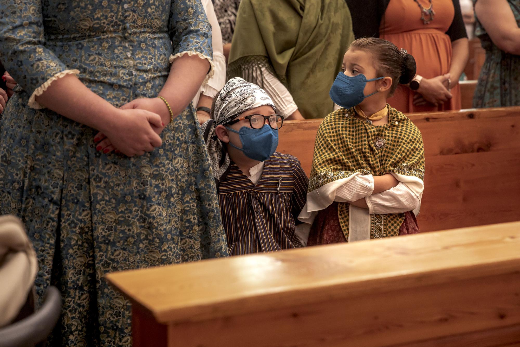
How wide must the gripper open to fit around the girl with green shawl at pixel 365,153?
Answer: 0.27 m
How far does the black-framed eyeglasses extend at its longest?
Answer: 0.13 m
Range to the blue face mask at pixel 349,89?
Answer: 2.21 m
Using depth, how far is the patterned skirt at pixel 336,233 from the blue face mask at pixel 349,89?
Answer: 0.36 m
